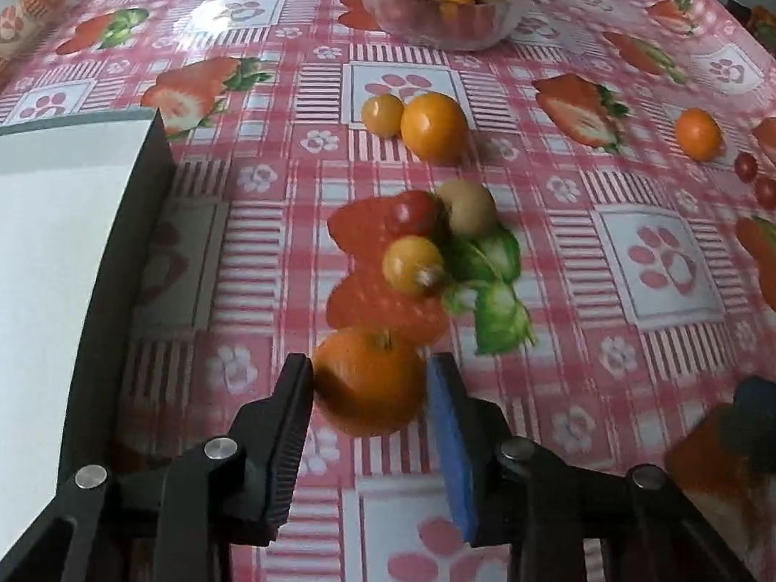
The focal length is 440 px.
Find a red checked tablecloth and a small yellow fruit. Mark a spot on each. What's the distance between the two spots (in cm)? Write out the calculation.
Red checked tablecloth: pixel (658, 163), depth ≈ 23.8 cm
Small yellow fruit: pixel (411, 264), depth ≈ 15.9 cm
Offset across the image ≈ 18.3 cm
Depth offset = 23.8 - 15.9 = 7.9 cm
Distance = √(offset across the image² + depth offset²) = √(18.3² + 7.9²) = 19.9 cm
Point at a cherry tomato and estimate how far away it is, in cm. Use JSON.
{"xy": [413, 210], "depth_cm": 17.1}
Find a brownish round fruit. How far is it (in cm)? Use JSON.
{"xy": [465, 205], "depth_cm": 17.4}
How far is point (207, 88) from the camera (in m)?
0.24
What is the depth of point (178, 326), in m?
0.16
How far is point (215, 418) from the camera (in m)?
0.14
